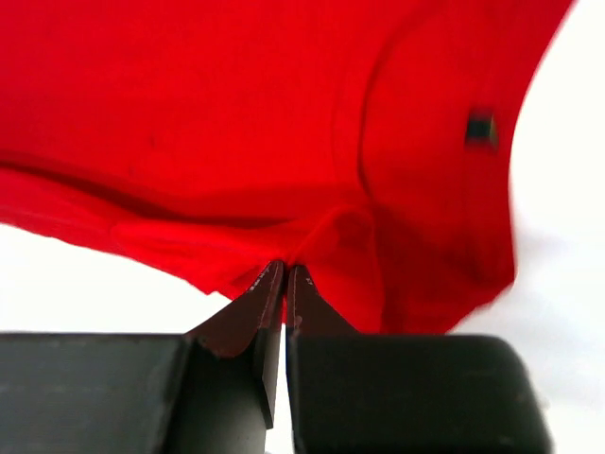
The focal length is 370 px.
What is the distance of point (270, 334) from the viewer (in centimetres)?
9.9

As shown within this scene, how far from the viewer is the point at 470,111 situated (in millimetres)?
196

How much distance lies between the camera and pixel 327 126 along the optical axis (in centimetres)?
22.5

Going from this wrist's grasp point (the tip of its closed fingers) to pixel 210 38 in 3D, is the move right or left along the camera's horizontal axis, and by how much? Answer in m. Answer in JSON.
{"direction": "left", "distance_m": 0.053}

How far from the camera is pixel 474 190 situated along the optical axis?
20.2 centimetres

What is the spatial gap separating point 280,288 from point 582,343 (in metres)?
0.191

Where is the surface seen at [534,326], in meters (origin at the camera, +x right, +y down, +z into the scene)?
(0.136, 0.055, 0.215)

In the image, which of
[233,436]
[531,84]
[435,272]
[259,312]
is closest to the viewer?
[233,436]

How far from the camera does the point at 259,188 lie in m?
0.247

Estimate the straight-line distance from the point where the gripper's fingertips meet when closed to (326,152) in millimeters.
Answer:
105

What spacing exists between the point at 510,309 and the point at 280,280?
0.161 metres

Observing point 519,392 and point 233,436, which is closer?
point 519,392

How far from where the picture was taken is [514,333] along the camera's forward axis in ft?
0.726

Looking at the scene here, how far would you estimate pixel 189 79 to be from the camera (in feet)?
0.822

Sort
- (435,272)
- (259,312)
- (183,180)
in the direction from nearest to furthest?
(259,312)
(435,272)
(183,180)

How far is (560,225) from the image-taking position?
19.2cm

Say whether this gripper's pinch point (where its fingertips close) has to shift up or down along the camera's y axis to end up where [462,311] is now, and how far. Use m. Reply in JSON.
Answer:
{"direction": "down", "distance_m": 0.029}

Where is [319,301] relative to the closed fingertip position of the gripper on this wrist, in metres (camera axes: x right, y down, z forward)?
(0.011, 0.002, -0.046)

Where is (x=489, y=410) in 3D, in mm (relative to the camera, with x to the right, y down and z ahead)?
(16, 15, 31)

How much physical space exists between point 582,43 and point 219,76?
0.197 m

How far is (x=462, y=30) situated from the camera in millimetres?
189

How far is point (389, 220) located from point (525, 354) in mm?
116

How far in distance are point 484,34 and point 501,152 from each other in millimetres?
60

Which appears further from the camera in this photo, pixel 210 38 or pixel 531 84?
pixel 210 38

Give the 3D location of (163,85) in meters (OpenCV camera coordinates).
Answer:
(-0.098, -0.103, 0.258)

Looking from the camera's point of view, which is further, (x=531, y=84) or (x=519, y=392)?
(x=531, y=84)

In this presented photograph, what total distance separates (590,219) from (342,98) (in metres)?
0.146
